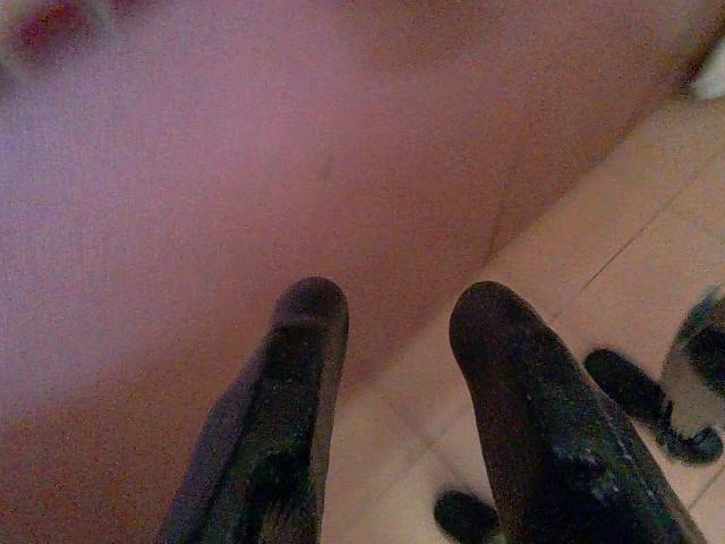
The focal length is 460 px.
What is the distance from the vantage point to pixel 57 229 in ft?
0.613

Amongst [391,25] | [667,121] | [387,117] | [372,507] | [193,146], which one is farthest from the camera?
[667,121]

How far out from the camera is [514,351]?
2.89 inches

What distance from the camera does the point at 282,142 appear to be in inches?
9.42

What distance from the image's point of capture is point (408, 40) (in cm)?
24.8

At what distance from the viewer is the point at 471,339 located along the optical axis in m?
0.092

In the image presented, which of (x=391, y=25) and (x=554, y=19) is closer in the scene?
(x=391, y=25)

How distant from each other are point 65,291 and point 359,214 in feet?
0.658

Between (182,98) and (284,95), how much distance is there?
51 mm

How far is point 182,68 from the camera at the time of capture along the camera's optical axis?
0.176 meters

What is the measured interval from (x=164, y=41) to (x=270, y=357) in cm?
14.6

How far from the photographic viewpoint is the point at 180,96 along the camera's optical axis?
0.603ft

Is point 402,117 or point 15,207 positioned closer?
point 15,207

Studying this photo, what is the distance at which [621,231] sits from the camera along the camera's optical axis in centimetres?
76.6

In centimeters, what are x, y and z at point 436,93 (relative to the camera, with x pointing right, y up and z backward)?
(4.7, 11.8, -30.5)

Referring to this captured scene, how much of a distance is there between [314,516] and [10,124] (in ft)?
0.525

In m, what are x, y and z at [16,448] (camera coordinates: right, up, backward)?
(-0.205, -0.105, -0.266)

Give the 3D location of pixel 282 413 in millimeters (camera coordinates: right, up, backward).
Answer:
(-11, -20, -62)

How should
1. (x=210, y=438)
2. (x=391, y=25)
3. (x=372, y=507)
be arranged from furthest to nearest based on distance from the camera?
(x=372, y=507) > (x=391, y=25) > (x=210, y=438)

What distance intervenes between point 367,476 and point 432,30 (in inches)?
23.41

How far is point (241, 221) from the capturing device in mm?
262

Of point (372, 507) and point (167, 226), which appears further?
point (372, 507)

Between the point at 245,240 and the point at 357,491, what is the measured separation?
1.674 ft
